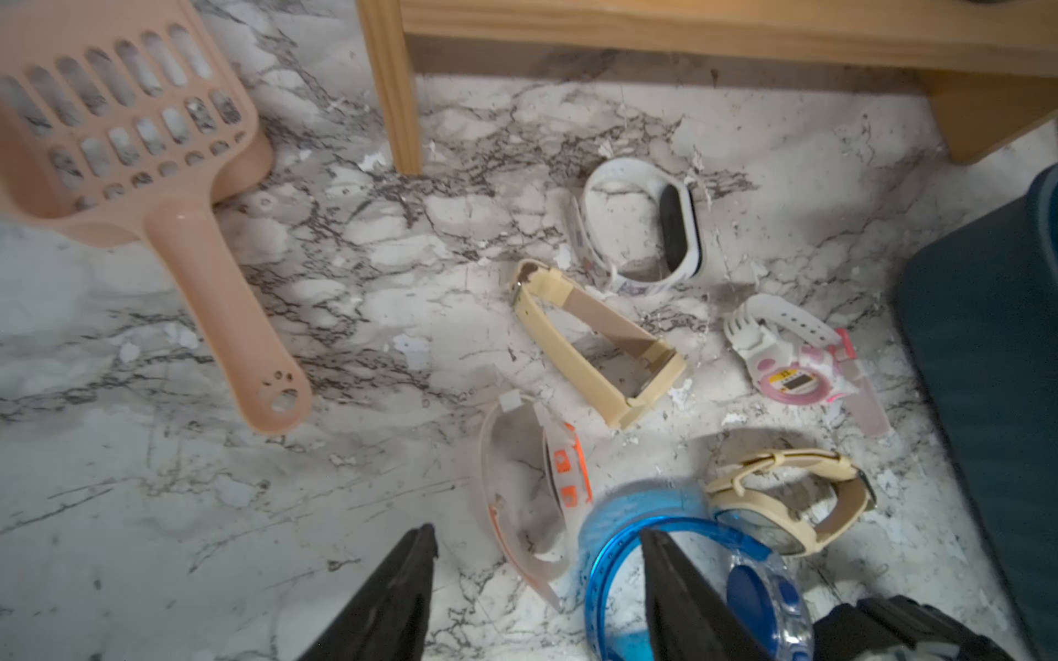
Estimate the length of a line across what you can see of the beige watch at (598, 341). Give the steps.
Real size: about 7.9 cm
Edge pixels: (522, 260), (655, 401)
Apparent size = sqrt((655 - 522)^2 + (401 - 260)^2) = 194 px
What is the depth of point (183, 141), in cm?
15.8
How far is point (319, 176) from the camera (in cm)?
17.6
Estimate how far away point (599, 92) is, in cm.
21.5
